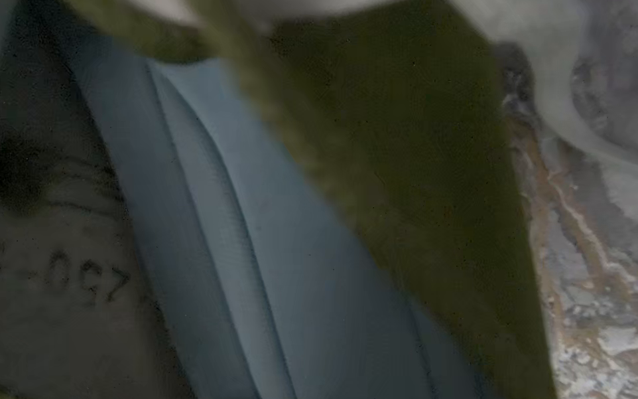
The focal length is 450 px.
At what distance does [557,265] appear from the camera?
0.13m

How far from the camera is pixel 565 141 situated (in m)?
0.13

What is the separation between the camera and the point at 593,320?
0.450ft

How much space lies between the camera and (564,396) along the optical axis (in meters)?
0.14

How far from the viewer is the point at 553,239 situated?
0.438 ft

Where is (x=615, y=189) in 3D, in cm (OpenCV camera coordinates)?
(8.2, -0.2, 13.3)

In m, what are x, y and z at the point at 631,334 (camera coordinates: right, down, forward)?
(0.093, 0.039, 0.138)

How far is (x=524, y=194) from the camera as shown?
0.13m

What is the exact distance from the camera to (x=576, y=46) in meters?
0.13

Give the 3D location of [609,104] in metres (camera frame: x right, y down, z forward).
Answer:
(0.077, -0.023, 0.130)

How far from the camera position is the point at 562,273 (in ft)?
0.44

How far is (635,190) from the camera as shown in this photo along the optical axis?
13.3cm
